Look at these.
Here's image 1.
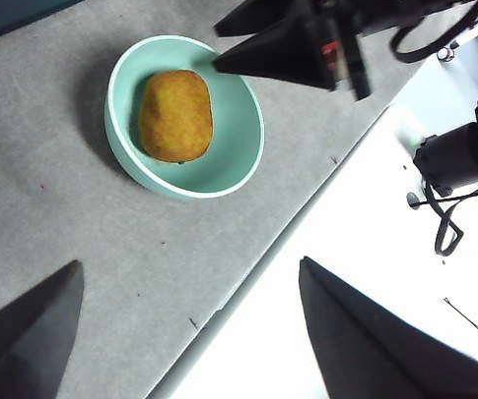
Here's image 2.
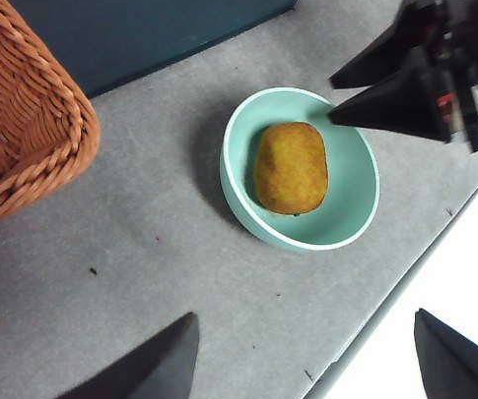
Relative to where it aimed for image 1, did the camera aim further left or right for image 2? left
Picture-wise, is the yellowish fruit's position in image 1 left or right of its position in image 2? left
